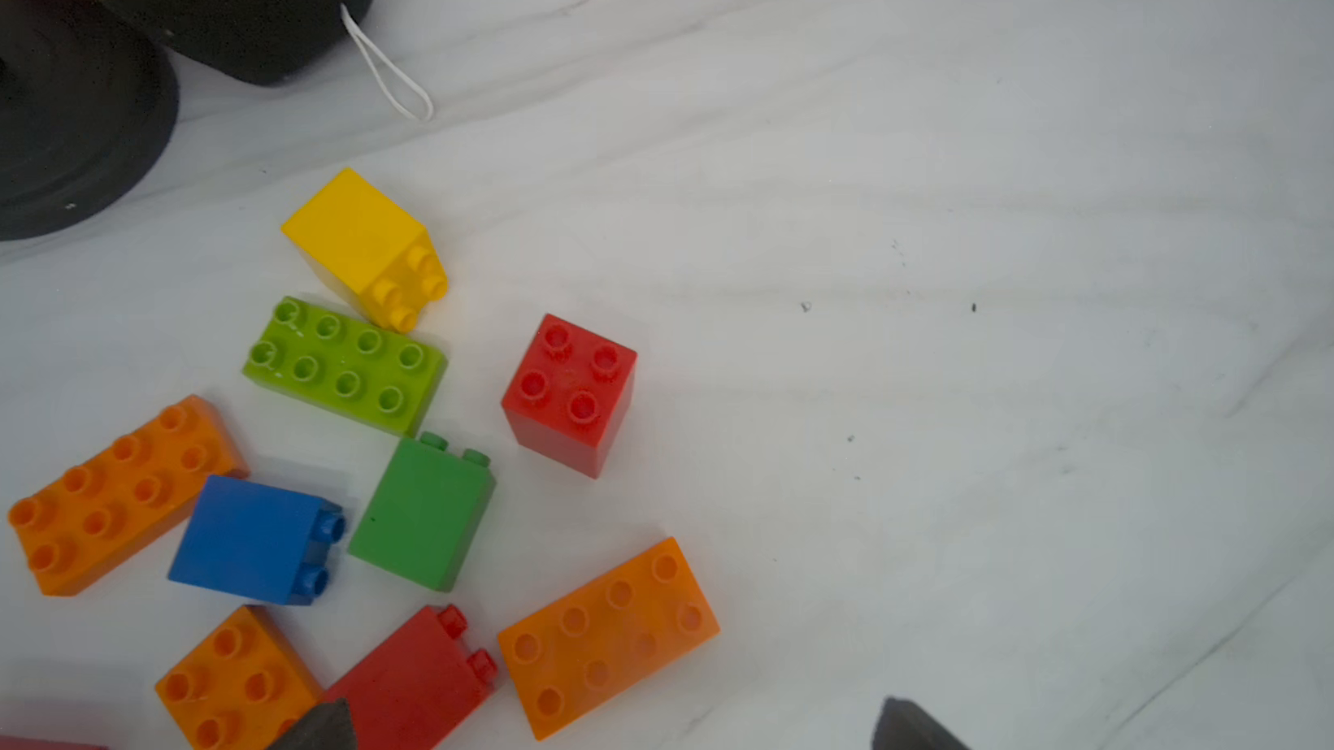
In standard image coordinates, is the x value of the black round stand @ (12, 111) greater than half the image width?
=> no
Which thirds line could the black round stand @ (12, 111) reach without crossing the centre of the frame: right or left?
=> left
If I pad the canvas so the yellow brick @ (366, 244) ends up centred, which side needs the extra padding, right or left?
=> left
